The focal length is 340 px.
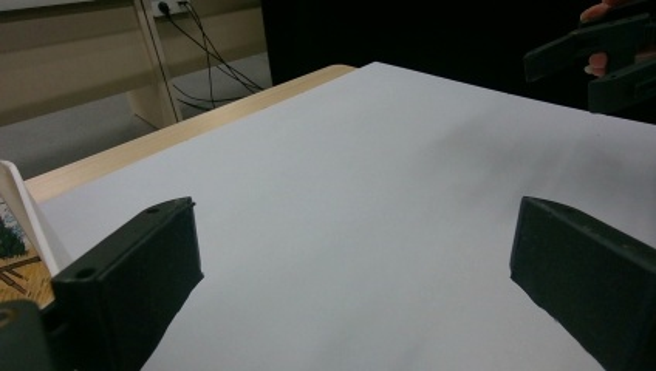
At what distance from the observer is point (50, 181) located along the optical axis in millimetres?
389

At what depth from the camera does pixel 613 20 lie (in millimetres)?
268

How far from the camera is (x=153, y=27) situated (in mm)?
1436

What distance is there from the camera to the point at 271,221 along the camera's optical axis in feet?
0.98

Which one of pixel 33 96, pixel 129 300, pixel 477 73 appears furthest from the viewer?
pixel 33 96

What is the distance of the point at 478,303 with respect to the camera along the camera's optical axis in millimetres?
231

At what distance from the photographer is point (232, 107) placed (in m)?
0.55

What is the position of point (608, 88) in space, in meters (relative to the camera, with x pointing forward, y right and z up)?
(0.205, 0.173, 0.060)

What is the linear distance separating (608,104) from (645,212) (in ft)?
0.54

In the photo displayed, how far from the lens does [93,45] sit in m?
1.35

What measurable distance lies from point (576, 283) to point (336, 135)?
0.36 m

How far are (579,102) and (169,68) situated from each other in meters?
1.60

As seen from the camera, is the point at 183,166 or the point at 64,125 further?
the point at 64,125

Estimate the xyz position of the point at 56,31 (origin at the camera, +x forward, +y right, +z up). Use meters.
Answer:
(1.249, -1.016, 0.580)

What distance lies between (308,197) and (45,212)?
0.24 metres

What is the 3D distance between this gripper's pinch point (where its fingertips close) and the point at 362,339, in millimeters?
134

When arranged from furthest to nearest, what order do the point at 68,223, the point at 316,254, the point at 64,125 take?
the point at 64,125
the point at 68,223
the point at 316,254

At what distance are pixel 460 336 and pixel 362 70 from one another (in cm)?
50.8

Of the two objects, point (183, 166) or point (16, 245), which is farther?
point (183, 166)

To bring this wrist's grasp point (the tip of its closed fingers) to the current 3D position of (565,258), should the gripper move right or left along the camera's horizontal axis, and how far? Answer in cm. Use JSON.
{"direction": "right", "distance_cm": 4.5}

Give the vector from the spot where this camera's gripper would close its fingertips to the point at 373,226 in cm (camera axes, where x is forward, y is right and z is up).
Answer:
(17.9, 3.1, -2.8)

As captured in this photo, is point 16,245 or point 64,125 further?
point 64,125

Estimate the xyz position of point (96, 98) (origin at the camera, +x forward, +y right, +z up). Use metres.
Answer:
(1.441, -0.999, 0.381)

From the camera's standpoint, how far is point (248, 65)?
247.5 centimetres

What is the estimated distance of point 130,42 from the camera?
142.7 cm

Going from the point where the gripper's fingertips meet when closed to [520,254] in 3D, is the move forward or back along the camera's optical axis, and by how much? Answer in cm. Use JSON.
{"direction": "back", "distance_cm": 2.4}

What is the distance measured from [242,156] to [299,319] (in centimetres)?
21.7
